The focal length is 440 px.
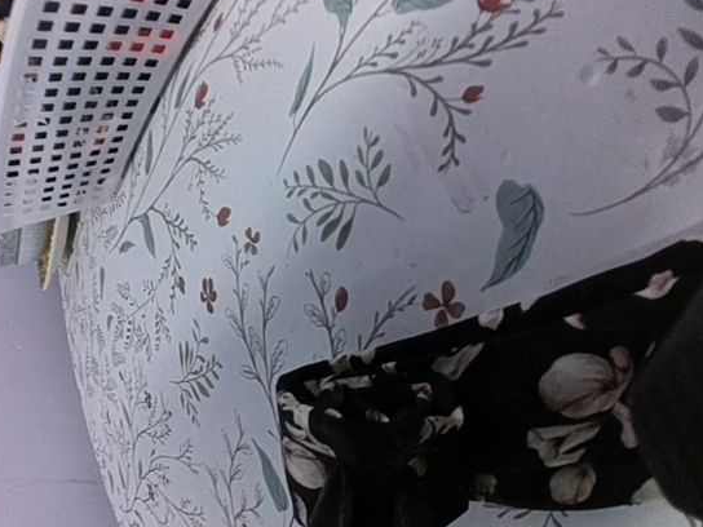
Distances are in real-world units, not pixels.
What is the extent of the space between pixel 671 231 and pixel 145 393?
311 mm

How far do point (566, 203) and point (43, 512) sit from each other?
61.9 cm

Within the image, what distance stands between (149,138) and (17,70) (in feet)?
0.389

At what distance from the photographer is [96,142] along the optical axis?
0.241 metres

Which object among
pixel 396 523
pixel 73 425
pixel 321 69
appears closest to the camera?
pixel 396 523

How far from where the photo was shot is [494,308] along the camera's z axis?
0.107 metres

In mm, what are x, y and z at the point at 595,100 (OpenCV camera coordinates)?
(56, -38, 87)

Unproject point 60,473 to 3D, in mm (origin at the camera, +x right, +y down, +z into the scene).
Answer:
(-375, 266, 437)

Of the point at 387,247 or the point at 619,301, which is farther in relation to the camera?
the point at 387,247

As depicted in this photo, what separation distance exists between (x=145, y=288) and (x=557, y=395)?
0.843 ft

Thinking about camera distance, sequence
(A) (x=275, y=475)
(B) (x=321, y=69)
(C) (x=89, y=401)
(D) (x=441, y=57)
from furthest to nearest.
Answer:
(C) (x=89, y=401)
(A) (x=275, y=475)
(B) (x=321, y=69)
(D) (x=441, y=57)

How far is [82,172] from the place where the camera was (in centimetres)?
25.4

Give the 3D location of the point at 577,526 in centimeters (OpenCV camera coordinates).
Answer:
(5.6, 6.7, 8.8)

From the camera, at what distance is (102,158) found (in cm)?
25.9

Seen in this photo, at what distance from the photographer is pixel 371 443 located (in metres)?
0.082

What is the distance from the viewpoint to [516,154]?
101mm

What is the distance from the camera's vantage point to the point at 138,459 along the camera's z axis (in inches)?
12.10

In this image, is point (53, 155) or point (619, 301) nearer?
point (619, 301)

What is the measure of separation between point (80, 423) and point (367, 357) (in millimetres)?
546

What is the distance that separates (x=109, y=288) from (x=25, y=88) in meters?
0.202

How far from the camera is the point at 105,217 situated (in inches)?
13.42

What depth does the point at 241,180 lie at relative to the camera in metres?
0.185
